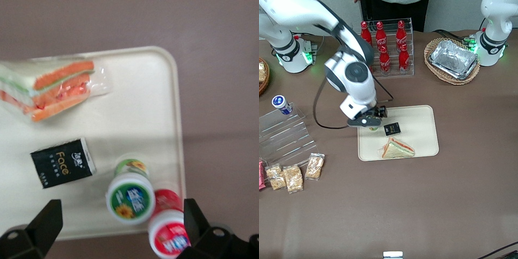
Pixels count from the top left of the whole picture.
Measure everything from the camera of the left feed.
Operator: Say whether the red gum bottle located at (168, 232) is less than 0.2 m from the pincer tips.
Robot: yes
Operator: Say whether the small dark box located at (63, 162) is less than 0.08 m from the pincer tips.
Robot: no
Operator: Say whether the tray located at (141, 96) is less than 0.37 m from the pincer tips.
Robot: yes
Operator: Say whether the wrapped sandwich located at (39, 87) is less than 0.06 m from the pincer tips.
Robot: no
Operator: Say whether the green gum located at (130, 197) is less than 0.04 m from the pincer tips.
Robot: no
